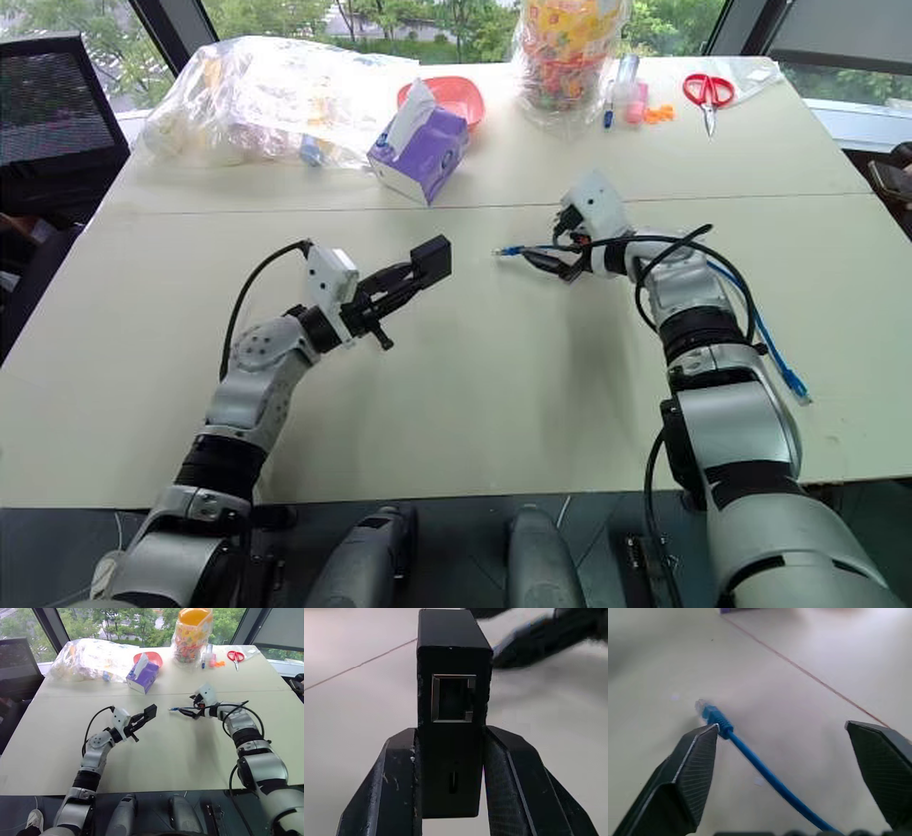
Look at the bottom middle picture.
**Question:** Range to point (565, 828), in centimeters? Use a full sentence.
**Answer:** Point (565, 828) lies at roughly 6 centimeters from the camera.

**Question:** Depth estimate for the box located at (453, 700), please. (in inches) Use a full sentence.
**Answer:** Seen from the camera, the box located at (453, 700) lies at a depth of 4 inches.

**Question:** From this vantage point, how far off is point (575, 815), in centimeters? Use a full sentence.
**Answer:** Seen from the camera, point (575, 815) lies at a depth of 7 centimeters.

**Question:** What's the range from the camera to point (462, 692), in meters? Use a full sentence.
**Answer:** The z-distance from the camera to point (462, 692) is 0.09 meters.

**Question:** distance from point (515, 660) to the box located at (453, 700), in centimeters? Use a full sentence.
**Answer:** The distance separating point (515, 660) and the box located at (453, 700) is roughly 15 centimeters.

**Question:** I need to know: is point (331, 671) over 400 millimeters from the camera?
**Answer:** No

